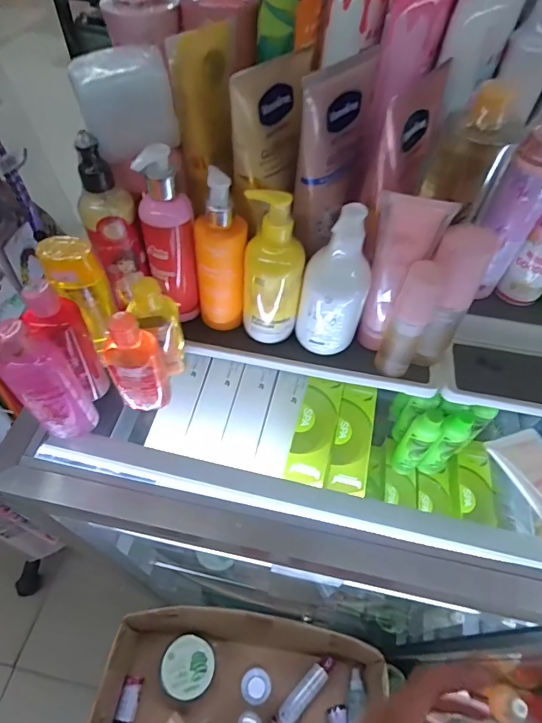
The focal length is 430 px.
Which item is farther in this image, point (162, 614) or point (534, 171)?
point (162, 614)

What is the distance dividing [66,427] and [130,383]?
7.4 centimetres

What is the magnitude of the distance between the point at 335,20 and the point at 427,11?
2.88 inches

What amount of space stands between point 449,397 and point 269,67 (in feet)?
1.120

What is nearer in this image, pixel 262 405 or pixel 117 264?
pixel 117 264

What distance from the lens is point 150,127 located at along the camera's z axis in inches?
15.25

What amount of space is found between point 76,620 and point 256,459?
3.704 feet

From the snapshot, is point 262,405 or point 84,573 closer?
point 262,405

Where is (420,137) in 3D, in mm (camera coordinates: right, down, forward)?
(127, -190, 365)

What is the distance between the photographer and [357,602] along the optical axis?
879 millimetres

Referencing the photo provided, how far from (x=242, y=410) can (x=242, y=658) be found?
22.39 inches

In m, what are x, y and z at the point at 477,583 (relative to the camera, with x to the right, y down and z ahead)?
(0.197, 0.212, 0.411)

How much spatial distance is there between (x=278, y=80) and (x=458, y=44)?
5.62 inches

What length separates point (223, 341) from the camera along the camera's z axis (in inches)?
18.92

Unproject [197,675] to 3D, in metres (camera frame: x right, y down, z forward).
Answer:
(-0.134, 0.571, 0.782)

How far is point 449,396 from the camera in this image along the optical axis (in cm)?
44.0

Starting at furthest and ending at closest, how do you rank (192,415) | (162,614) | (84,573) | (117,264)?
(84,573) → (162,614) → (192,415) → (117,264)

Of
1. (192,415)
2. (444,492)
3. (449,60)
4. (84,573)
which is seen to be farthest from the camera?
(84,573)

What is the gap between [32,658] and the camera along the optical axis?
1232 mm

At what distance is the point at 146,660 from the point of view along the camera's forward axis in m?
0.819

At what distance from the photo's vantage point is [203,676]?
78.3cm

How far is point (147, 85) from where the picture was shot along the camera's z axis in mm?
373

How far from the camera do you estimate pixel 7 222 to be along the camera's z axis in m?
0.641
